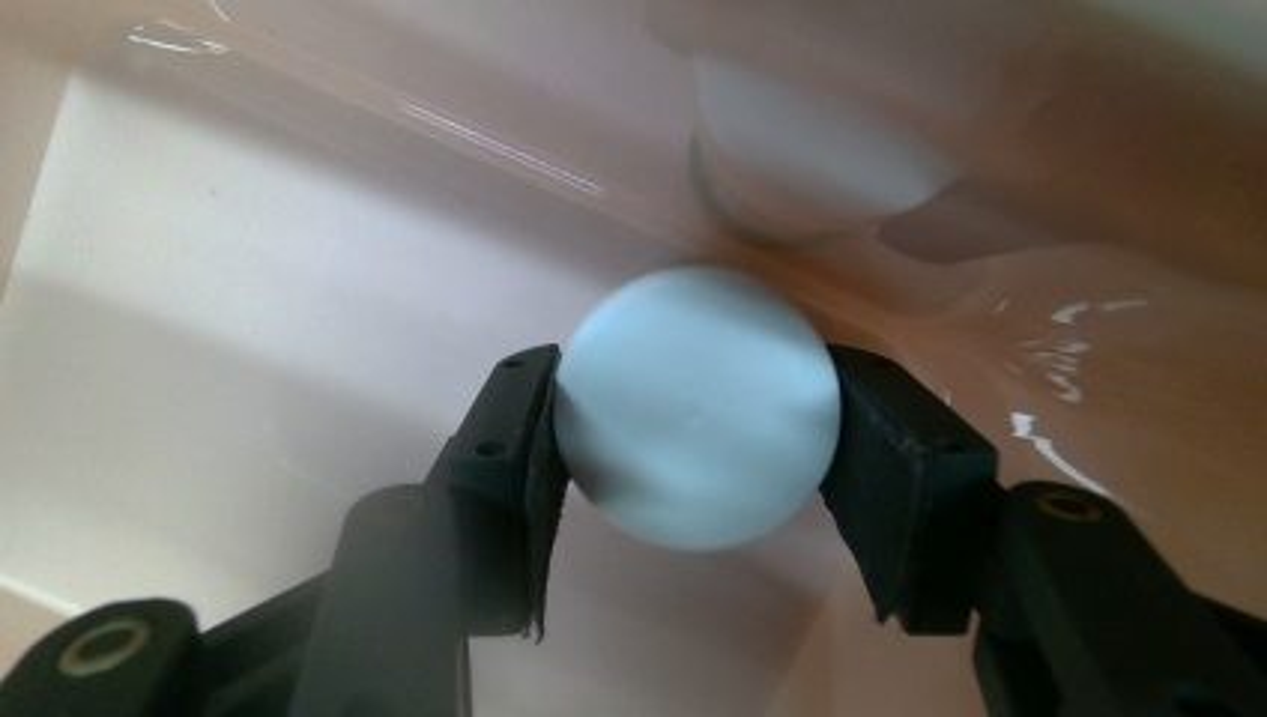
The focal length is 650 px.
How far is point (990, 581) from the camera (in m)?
0.07
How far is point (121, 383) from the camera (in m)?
0.15
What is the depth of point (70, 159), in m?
0.15
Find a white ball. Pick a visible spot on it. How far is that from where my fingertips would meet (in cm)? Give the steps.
Where the fingertips would meet: at (683, 408), depth ≈ 11.2 cm
White ball: at (697, 401), depth ≈ 8.9 cm
Ahead = object depth - fingertip depth = 8.9 - 11.2 = -2.3 cm
Right of the fingertips ≈ 0.0 cm
Down from the fingertips ≈ -0.3 cm
Straight-line distance = sqrt(ahead^2 + right^2 + down^2) = sqrt((-2.3)^2 + 0.0^2 + (-0.3)^2) = 2.3 cm
